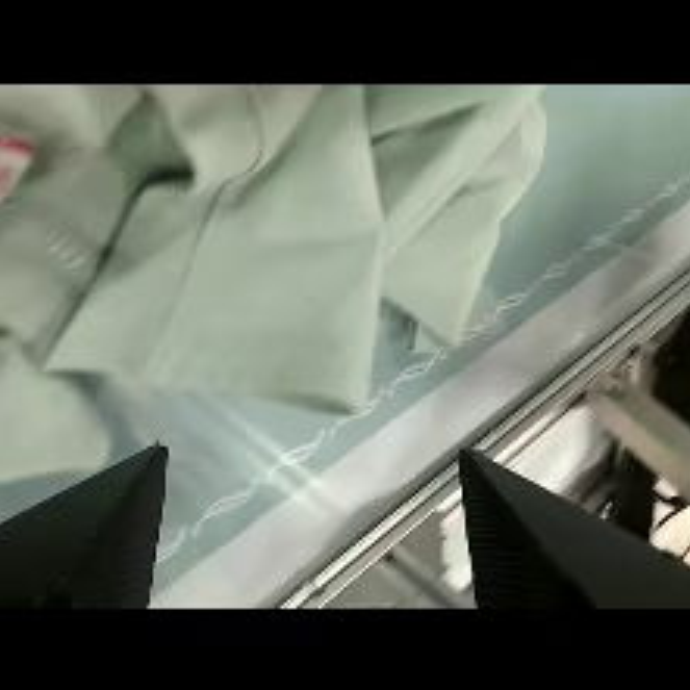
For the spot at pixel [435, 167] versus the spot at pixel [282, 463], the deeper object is the spot at pixel [282, 463].
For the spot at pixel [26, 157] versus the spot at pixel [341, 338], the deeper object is the spot at pixel [341, 338].
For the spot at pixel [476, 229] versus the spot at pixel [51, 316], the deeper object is the spot at pixel [476, 229].
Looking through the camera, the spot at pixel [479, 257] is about 31.7 centimetres away.
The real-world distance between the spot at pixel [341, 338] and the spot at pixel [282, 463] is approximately 10.5 centimetres.
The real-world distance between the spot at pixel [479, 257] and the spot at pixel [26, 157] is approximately 19.1 centimetres.
